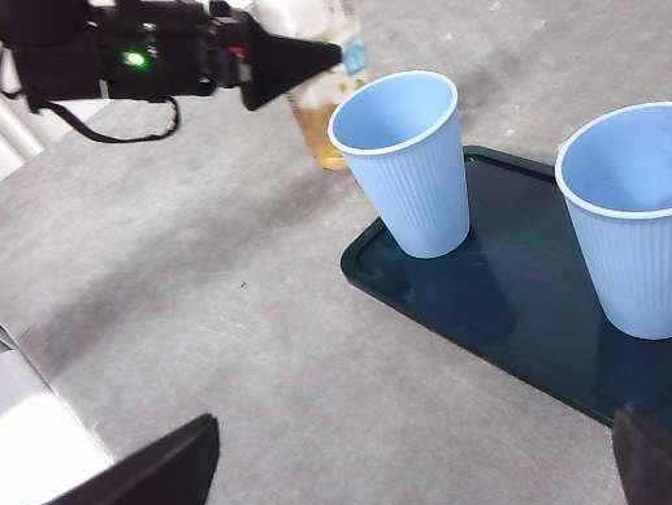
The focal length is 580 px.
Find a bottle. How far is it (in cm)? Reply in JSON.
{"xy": [297, 8], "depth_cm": 41.4}
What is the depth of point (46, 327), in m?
0.51
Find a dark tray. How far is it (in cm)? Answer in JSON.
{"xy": [511, 297], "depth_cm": 38.1}
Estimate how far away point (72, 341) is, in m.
0.49
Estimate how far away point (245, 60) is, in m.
0.39
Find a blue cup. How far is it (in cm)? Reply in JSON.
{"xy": [395, 129], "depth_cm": 40.6}
